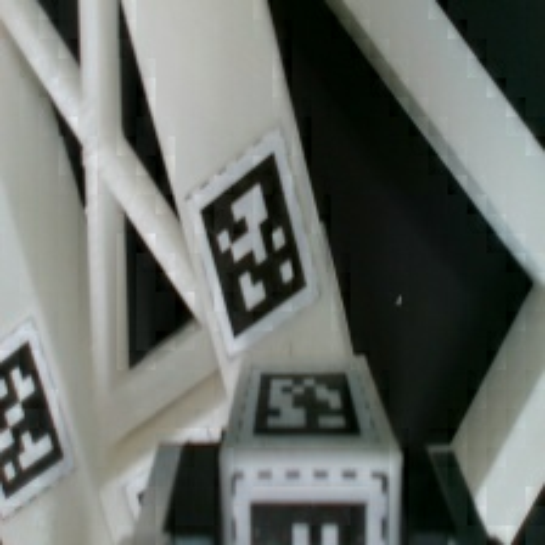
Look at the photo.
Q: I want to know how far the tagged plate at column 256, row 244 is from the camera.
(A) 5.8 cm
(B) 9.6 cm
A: (B) 9.6 cm
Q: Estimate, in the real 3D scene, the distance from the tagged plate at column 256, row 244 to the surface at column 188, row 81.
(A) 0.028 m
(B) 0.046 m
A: (A) 0.028 m
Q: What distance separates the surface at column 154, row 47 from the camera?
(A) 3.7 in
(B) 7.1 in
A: (A) 3.7 in
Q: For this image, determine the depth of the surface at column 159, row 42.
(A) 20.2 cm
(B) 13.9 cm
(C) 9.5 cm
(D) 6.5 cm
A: (C) 9.5 cm
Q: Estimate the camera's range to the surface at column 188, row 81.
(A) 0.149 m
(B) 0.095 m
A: (B) 0.095 m
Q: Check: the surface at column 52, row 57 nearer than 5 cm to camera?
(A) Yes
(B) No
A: (B) No
